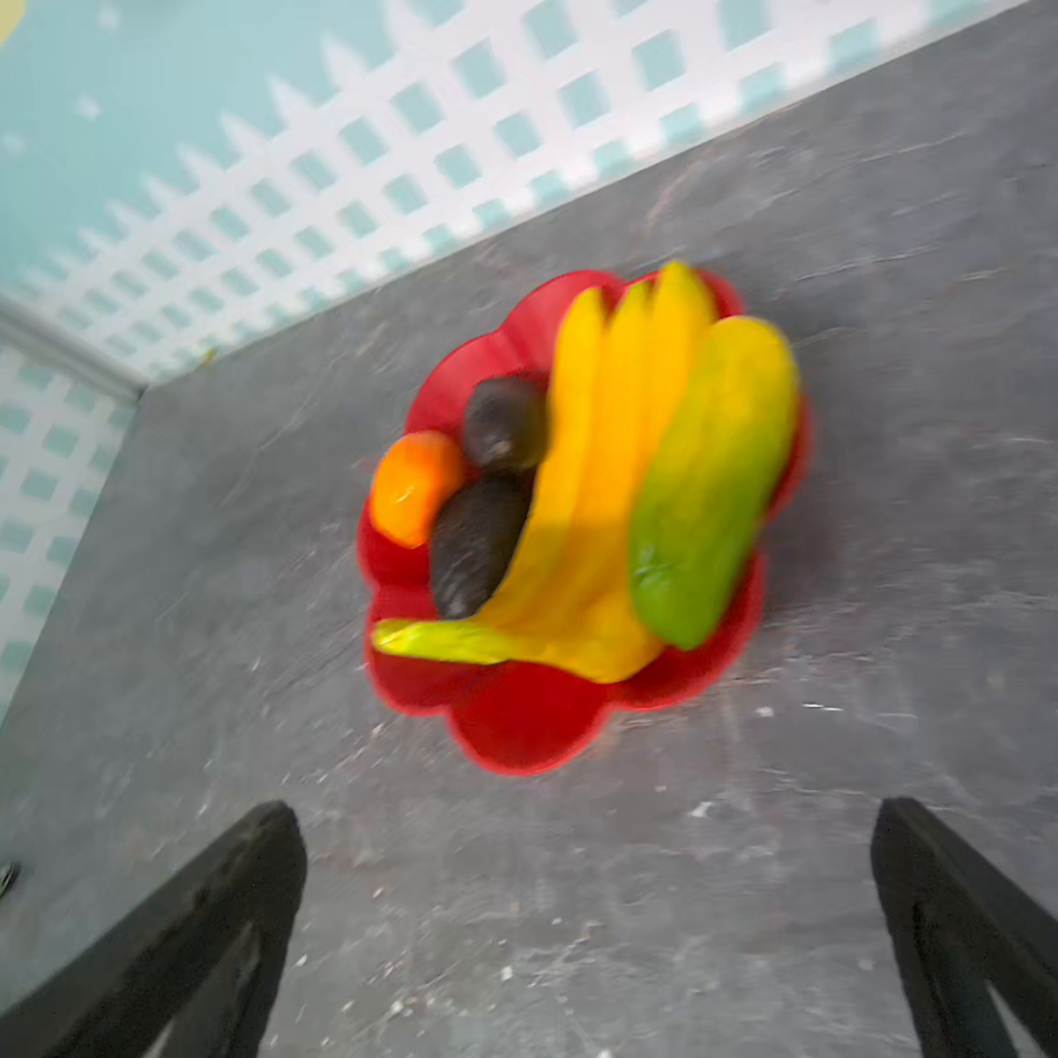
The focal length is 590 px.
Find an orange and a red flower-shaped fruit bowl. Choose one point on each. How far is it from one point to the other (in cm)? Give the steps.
Orange: pixel (422, 472), depth ≈ 32.6 cm
Red flower-shaped fruit bowl: pixel (528, 714), depth ≈ 26.3 cm
Offset in the image plane ≈ 12.2 cm
Depth offset = 32.6 − 26.3 = 6.3 cm
Total distance = √(offset in the image plane² + depth offset²) = √(12.2² + 6.3²) = 13.7 cm
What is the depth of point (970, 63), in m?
0.340
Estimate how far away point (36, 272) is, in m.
0.647
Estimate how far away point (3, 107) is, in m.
0.493
